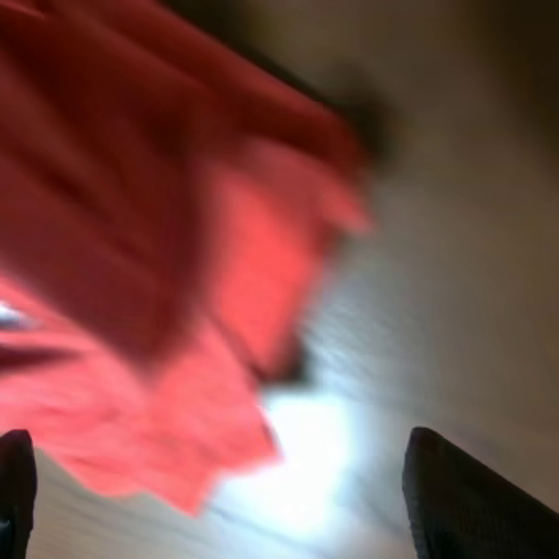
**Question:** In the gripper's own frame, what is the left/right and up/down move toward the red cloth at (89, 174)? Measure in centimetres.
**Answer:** The sideways and vertical offset from the gripper's axis to the red cloth at (89, 174) is 3.6 cm to the left and 3.9 cm up.

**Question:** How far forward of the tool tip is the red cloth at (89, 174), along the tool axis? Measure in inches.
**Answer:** 2.9 in forward.

